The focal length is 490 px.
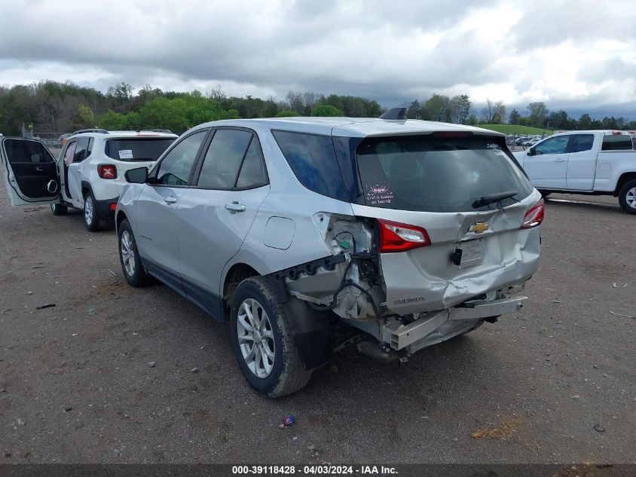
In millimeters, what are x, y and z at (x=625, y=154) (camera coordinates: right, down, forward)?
(6963, -1897, 11002)

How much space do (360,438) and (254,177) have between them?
187cm

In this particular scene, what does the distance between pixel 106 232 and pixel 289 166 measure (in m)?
6.82

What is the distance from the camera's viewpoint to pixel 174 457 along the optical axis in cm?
278

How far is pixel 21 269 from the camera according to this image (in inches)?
256

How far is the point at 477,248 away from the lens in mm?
2970

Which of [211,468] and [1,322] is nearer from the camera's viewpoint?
[211,468]

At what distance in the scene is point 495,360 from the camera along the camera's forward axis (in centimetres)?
392

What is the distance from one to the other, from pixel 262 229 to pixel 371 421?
143cm

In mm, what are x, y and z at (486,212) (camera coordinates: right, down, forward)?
(1014, -159, 2921)

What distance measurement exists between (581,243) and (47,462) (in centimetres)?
799

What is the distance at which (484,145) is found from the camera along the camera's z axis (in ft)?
11.1

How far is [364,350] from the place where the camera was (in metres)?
3.14

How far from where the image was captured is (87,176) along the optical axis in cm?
866

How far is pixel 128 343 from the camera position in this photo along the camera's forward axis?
4208 mm

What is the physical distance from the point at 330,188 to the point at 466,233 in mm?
841

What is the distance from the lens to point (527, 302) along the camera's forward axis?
5256 millimetres

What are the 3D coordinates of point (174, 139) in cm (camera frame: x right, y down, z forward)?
(-266, -184, 900)

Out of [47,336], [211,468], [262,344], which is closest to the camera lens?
[211,468]

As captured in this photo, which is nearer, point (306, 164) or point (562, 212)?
point (306, 164)

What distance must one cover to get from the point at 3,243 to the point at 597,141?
495 inches

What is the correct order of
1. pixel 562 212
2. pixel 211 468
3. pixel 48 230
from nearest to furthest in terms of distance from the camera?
pixel 211 468 < pixel 48 230 < pixel 562 212

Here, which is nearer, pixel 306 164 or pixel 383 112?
pixel 306 164
